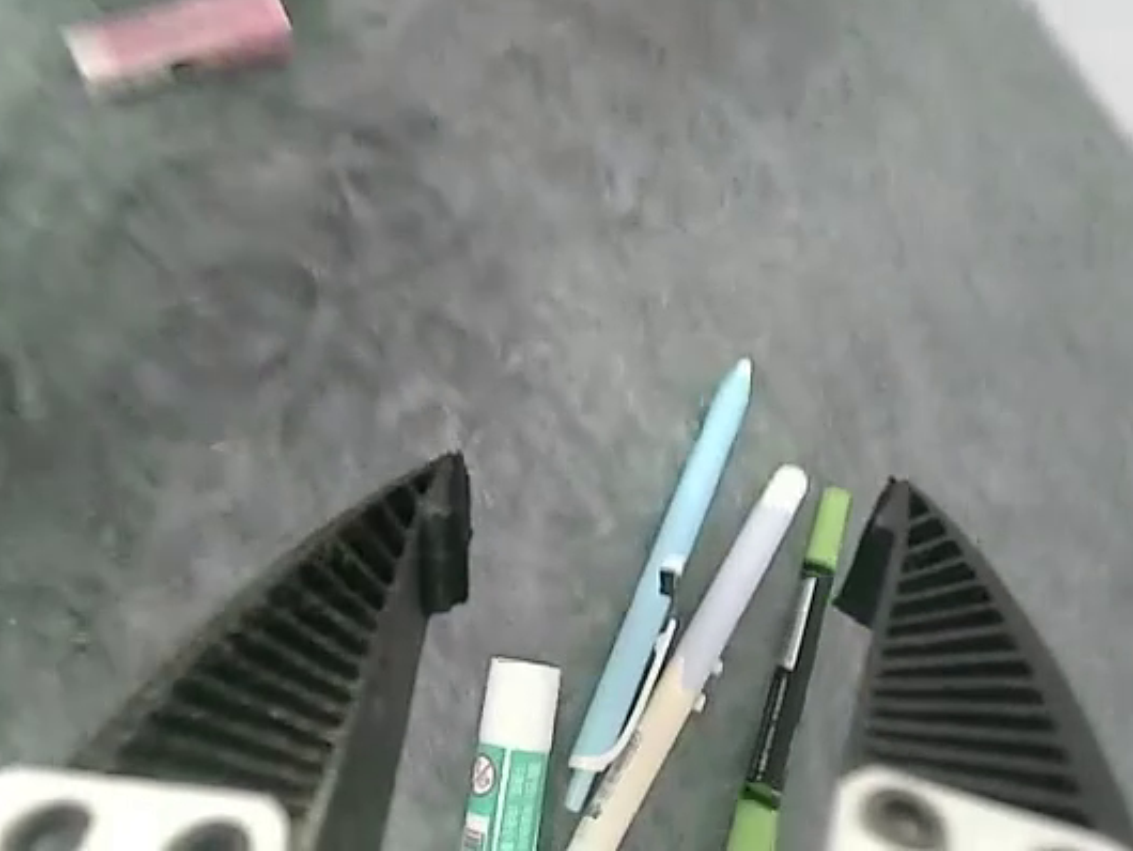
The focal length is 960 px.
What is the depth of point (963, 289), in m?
0.357
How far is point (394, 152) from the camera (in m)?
0.306
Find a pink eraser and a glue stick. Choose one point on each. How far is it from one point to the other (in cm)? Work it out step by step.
Pink eraser: pixel (182, 35), depth ~ 28.4 cm
Glue stick: pixel (501, 747), depth ~ 26.2 cm
Gap across the image ~ 22.1 cm
Depth gap = 28.4 - 26.2 = 2.2 cm
Distance = sqrt(gap across the image**2 + depth gap**2) = sqrt(22.1**2 + 2.2**2) = 22.2 cm
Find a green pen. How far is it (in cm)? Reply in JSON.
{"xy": [789, 672], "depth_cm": 29.6}
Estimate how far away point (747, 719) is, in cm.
29.0
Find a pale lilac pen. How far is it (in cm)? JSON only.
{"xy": [723, 627], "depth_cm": 29.0}
